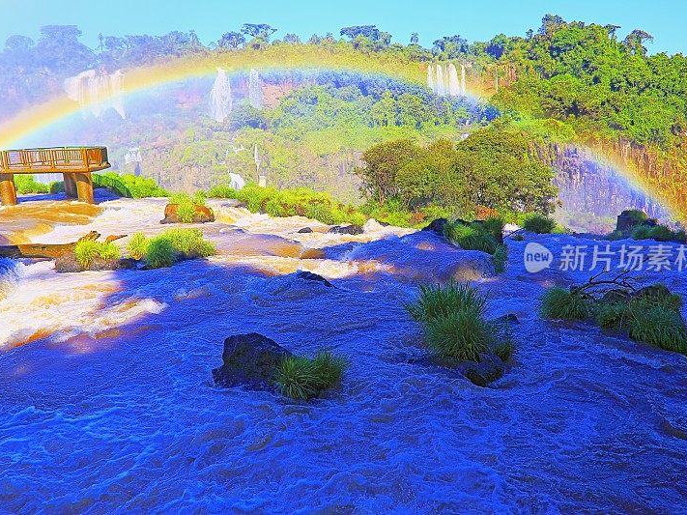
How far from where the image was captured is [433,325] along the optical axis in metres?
6.63

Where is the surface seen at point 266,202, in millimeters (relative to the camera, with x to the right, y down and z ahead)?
(-2831, -2019, 23741)

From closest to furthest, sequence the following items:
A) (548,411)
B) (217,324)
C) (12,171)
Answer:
(548,411) → (217,324) → (12,171)

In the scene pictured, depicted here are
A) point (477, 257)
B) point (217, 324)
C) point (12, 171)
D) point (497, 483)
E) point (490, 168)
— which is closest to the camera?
point (497, 483)

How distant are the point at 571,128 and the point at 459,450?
61.1 metres

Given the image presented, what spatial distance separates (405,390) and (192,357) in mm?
2515

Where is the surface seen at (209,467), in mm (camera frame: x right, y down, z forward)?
(-945, 1475, 4563)

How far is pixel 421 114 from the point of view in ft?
254

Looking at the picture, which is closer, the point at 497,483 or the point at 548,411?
the point at 497,483

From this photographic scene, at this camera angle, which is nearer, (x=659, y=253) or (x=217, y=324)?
(x=217, y=324)

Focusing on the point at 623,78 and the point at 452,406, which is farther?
the point at 623,78

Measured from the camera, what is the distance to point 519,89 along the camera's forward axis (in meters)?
70.6

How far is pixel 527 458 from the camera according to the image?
4.51 meters

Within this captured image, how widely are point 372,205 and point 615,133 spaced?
36.7 metres

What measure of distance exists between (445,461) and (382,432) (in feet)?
2.16

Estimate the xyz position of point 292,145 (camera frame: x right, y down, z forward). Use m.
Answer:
(-6.04, -13.24, 76.46)

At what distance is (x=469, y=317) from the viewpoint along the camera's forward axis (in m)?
6.40

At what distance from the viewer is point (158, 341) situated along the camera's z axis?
304 inches

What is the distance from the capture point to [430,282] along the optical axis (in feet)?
37.5

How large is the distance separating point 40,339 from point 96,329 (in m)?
0.65

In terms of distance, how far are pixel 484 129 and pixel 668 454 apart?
135 ft

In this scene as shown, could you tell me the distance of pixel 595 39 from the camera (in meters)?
76.6

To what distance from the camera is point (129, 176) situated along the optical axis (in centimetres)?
3118
